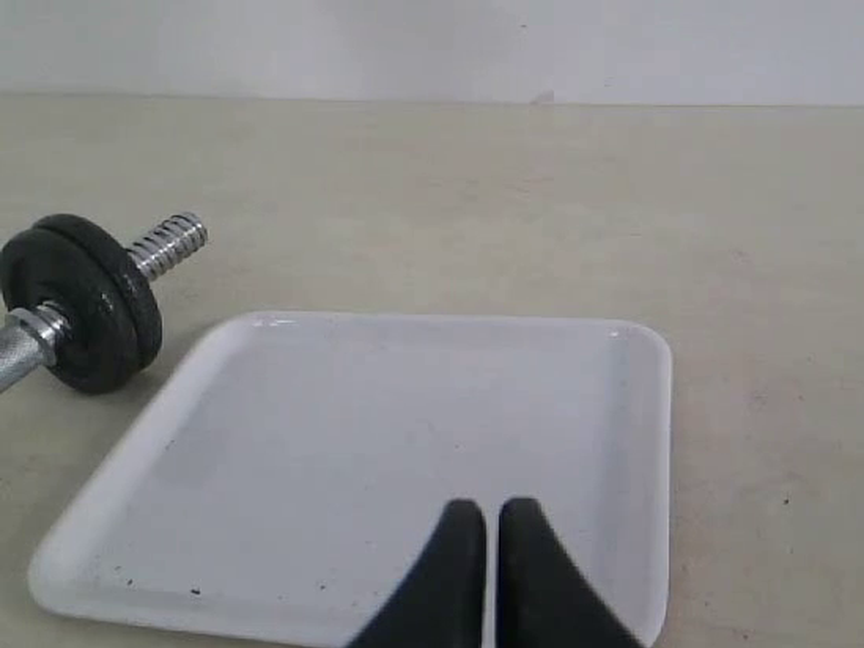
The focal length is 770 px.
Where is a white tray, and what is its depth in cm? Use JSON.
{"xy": [274, 491], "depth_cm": 35.6}
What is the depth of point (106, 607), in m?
0.31
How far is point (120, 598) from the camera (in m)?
0.32
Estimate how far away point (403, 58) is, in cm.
69.6
